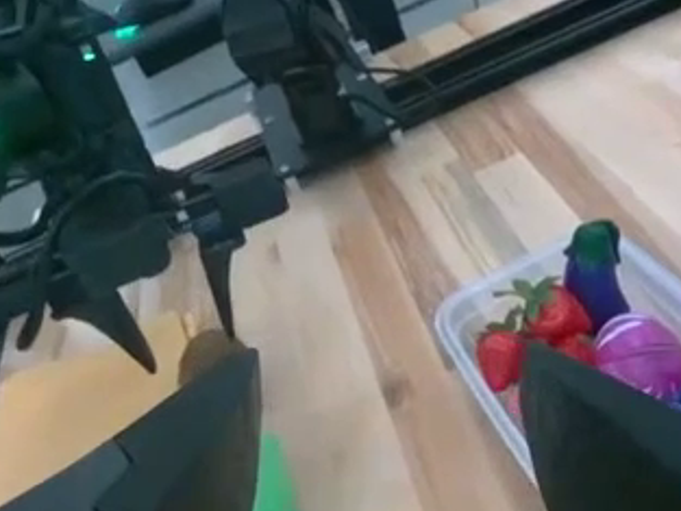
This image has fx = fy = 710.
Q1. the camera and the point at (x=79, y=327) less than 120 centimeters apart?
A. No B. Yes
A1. B.

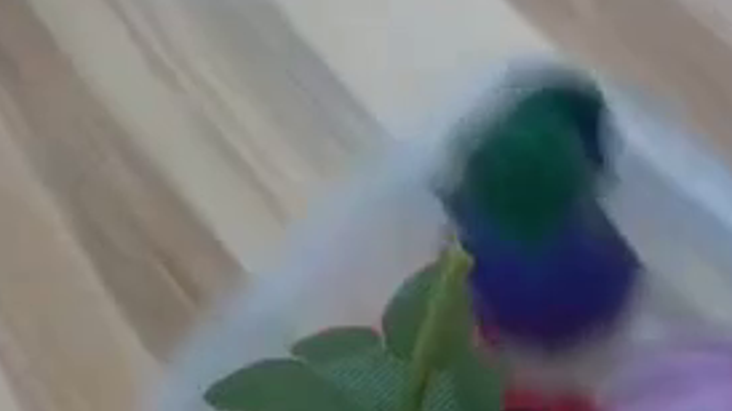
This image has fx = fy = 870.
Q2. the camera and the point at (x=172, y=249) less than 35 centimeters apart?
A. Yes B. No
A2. A.

